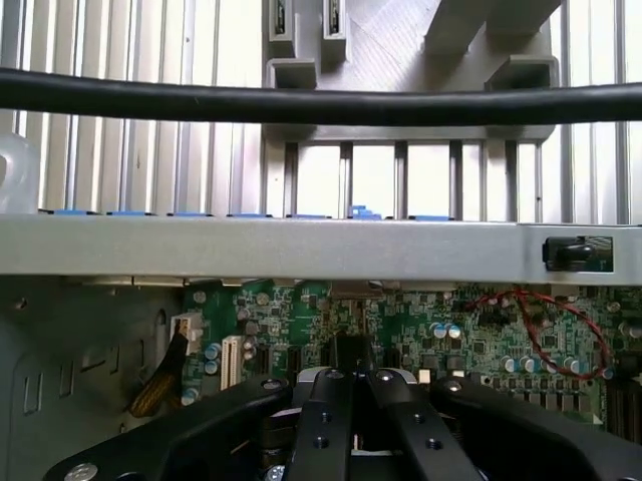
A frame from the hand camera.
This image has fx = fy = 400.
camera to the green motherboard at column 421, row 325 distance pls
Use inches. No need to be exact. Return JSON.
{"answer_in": 10}

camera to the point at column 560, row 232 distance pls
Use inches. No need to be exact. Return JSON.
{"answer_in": 4}

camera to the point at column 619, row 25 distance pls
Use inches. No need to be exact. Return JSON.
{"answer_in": 11}

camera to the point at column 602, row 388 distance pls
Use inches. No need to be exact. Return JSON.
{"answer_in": 10}

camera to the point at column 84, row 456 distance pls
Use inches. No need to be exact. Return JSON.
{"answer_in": 3}

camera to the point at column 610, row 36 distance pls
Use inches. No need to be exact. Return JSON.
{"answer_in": 11}

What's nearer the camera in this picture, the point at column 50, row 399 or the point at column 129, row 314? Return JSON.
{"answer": "point at column 50, row 399"}

